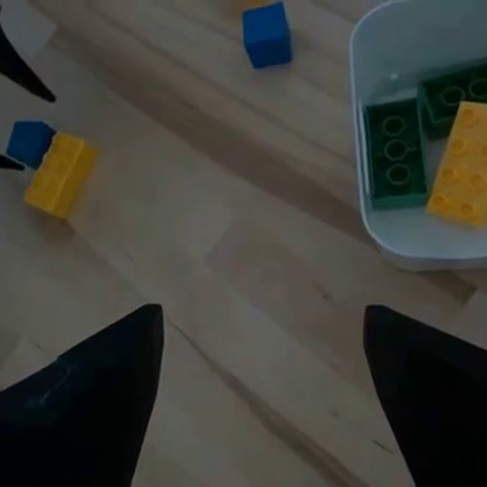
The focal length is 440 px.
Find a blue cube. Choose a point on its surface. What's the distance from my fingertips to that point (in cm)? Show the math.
Where the fingertips would meet: at (267, 321), depth ≈ 10.9 cm
Blue cube: at (268, 33), depth ≈ 30.7 cm
Forward = object depth - fingertip depth = 30.7 - 10.9 = 19.8 cm
Right of the fingertips ≈ 2.0 cm
Down from the fingertips ≈ -16.9 cm
Total distance = sqrt(forward^2 + right^2 + down^2) = sqrt(19.8^2 + 2.0^2 + (-16.9)^2) = 26.1 cm
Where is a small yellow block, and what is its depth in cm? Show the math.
Pixel: (69, 157)
Edge pixels: (43, 210), (79, 140)
Size in pixels = sqrt((79 - 43)^2 + (210 - 140)^2) = 79 px
Physical size ≈ 6.3 cm
Distance = focal length * physical size / size in pixels = 440 * 6.3 / 79 = 35.1 cm
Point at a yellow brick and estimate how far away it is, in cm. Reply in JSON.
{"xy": [484, 142], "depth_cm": 23.0}
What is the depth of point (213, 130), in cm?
33.8
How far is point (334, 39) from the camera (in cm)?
32.4
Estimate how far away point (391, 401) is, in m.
0.092
